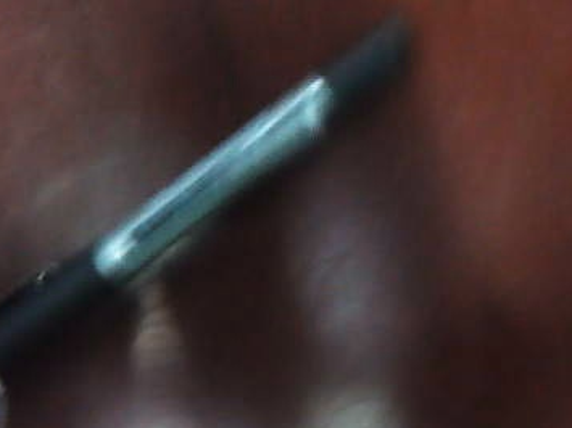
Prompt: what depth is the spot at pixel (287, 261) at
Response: around 16.3 cm

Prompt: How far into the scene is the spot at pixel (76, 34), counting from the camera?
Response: around 16.0 cm

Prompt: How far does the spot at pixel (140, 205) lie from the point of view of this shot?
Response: around 16.2 cm

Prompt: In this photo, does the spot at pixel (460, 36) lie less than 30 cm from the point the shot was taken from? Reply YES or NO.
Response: YES

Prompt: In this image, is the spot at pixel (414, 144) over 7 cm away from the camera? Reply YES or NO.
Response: YES

